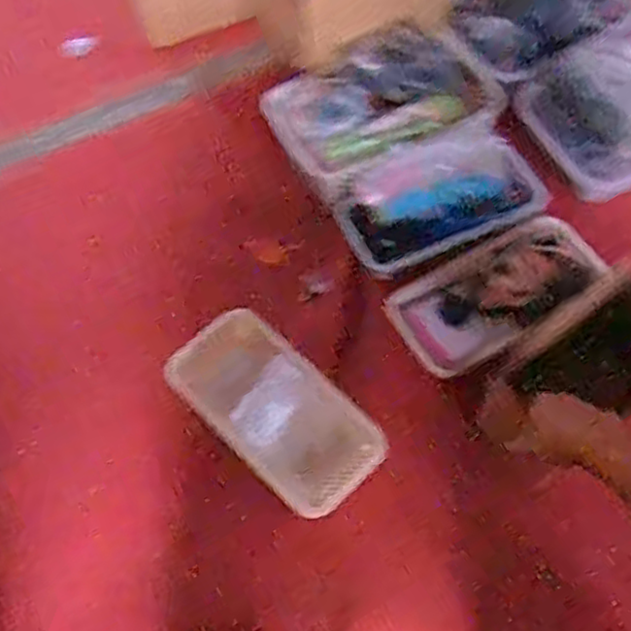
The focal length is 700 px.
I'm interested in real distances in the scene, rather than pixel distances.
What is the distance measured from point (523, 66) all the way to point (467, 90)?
87 mm

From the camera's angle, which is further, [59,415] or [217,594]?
[59,415]

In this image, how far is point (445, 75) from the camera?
104.5cm

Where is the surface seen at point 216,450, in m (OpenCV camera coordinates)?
(-0.116, 0.160, 0.826)

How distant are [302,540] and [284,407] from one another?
155mm

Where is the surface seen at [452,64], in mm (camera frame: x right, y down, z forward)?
(205, -375, 1042)

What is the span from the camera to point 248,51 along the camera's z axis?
117.1 cm

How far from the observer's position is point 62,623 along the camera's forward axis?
2.386 feet

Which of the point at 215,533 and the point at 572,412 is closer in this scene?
the point at 572,412

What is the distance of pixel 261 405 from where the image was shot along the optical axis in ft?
2.75

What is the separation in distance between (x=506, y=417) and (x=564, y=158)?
16.65 inches

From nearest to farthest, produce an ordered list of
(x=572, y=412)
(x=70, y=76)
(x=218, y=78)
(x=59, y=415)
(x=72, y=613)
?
(x=572, y=412) < (x=72, y=613) < (x=59, y=415) < (x=218, y=78) < (x=70, y=76)

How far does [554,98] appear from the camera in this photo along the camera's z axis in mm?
970

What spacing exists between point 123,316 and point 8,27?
0.75 m

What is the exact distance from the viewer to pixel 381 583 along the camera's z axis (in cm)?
74.3

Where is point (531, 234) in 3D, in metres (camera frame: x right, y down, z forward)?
(0.278, -0.104, 0.893)

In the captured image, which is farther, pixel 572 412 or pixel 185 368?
pixel 185 368

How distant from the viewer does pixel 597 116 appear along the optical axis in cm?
94.8

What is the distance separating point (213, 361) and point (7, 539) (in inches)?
11.65

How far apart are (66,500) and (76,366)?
0.16 metres

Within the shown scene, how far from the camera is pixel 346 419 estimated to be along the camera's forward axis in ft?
2.70

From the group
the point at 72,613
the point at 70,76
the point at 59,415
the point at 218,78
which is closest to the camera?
the point at 72,613

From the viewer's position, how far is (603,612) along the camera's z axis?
650 millimetres
